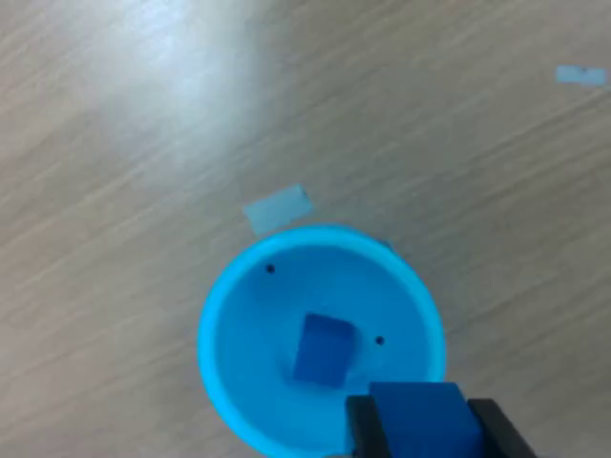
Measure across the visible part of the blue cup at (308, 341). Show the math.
True span ≈ 9.9 cm
Opposite edges: (218, 412), (407, 265)
Apparent span = √((407 - 218)² + (412 - 265)²) = 239 px
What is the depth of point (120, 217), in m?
0.307
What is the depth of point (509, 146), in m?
0.288
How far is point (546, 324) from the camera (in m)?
0.301
